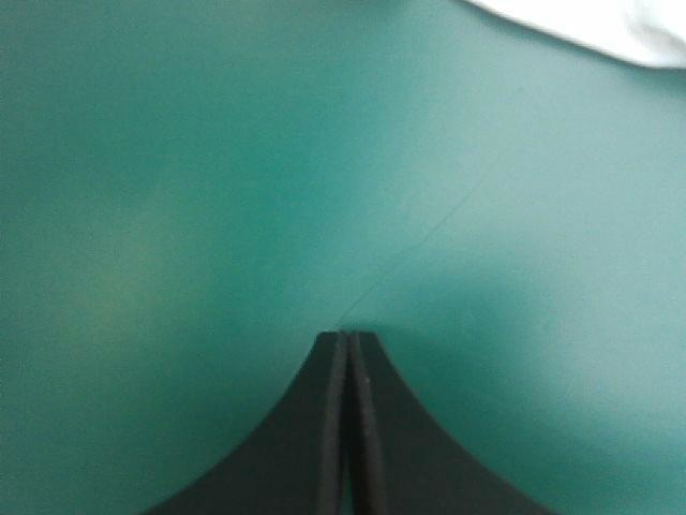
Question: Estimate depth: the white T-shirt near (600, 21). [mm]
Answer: 112 mm

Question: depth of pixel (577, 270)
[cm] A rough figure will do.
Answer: 11 cm

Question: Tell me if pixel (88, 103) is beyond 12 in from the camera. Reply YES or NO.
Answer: NO

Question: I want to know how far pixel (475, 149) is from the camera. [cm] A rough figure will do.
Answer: 12 cm

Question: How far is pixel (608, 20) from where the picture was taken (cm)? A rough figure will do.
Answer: 11 cm

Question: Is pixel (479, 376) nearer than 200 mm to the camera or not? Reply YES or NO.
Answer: YES

